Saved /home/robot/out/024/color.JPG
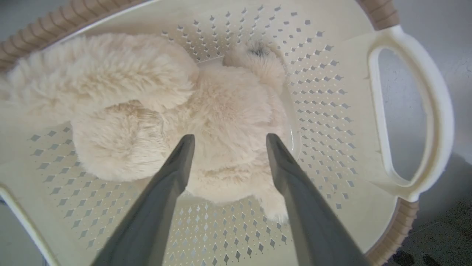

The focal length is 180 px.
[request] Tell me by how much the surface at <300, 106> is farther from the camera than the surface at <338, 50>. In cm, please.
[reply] 9.8
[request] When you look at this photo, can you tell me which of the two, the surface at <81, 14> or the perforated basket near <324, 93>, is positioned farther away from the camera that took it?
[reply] perforated basket near <324, 93>
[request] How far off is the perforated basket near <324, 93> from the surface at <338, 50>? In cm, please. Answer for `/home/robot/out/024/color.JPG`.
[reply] 5.0
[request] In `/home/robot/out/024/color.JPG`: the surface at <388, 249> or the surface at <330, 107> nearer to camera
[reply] surface at <388, 249>
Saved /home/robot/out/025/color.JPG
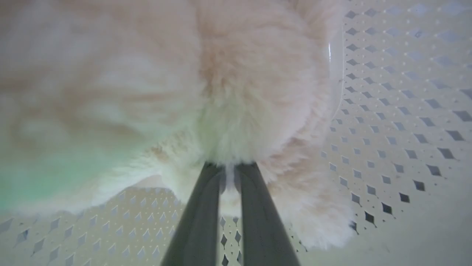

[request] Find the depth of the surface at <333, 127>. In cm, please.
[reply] 18.0
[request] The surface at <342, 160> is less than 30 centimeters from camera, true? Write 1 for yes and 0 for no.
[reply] 1
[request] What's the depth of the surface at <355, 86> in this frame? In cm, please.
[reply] 16.3
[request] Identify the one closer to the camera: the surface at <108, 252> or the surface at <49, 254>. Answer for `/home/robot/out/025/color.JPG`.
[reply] surface at <49, 254>
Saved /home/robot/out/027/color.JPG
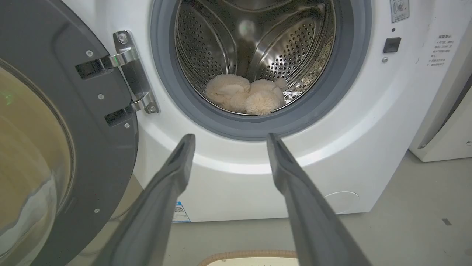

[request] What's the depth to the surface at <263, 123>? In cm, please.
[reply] 40.4
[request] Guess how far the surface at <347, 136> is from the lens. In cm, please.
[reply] 36.2
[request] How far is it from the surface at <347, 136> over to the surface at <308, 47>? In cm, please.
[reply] 38.3
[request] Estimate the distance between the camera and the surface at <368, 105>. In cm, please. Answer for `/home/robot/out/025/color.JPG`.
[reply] 15.6
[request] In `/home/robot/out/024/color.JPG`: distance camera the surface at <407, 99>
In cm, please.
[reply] 26.6
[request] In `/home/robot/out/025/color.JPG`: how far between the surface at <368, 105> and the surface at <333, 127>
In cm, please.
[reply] 3.6
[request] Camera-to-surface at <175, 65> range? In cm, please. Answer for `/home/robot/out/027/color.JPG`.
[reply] 31.3
